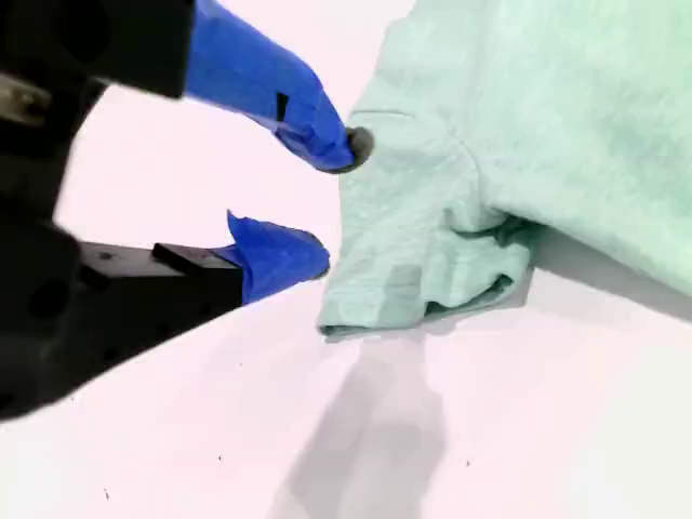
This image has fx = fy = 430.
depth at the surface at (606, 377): 9.5 cm
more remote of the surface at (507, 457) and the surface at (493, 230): the surface at (493, 230)
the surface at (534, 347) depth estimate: 11.0 cm
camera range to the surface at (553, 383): 10.2 cm
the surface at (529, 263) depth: 12.2 cm
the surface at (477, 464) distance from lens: 10.4 cm
